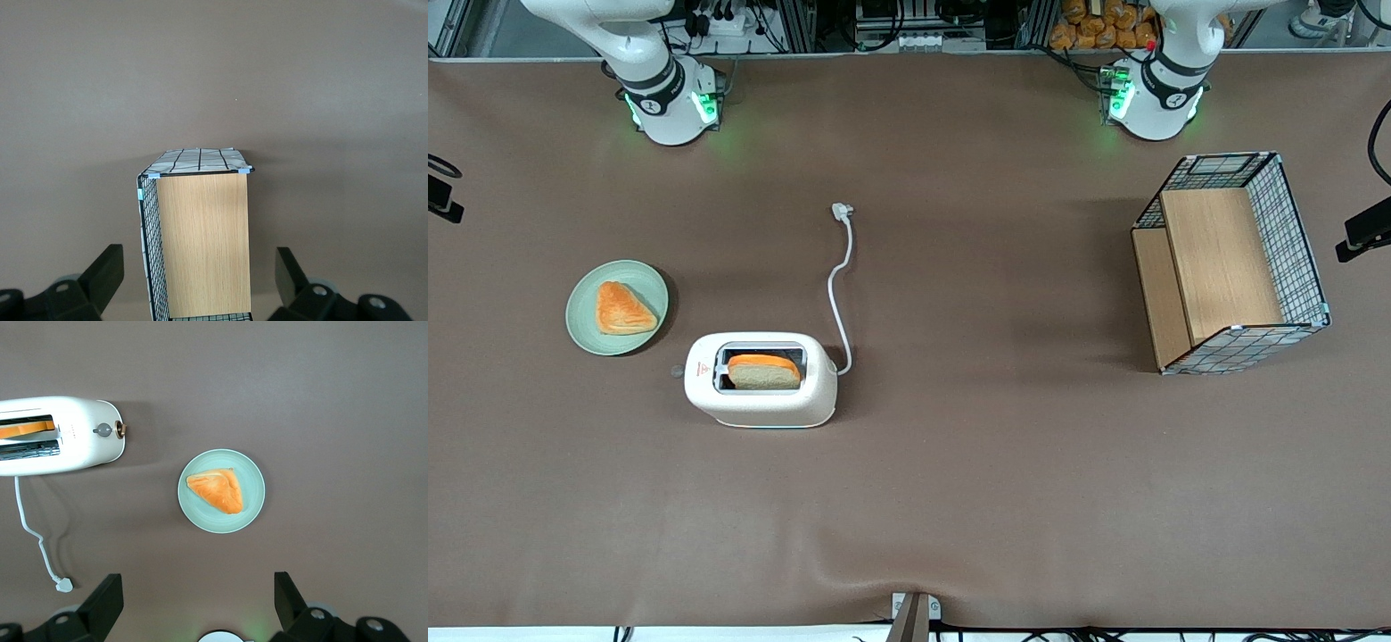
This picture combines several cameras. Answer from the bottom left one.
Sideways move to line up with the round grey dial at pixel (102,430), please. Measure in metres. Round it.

Taken left-right from the claw, the round grey dial at pixel (102,430) is located 0.19 metres left.

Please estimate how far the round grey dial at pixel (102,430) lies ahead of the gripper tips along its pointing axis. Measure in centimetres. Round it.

The remaining forward travel before the fingers are even with the round grey dial at pixel (102,430) is 31 centimetres.

